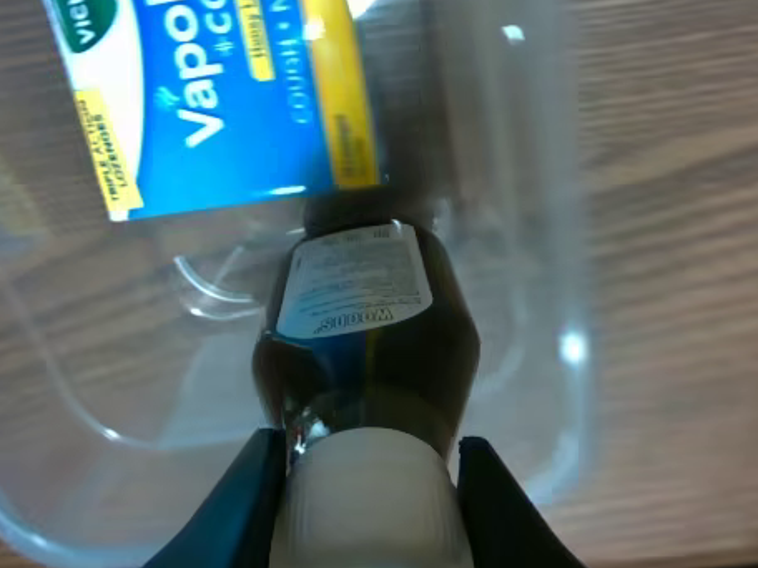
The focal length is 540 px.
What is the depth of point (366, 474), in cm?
7.6
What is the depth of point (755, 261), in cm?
19.0
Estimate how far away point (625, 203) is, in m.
0.184
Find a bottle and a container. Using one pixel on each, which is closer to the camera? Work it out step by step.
Bottle: at (368, 347), depth ~ 10.4 cm
Container: at (54, 326), depth ~ 21.3 cm
Depths: 10.4 < 21.3
Closer: bottle
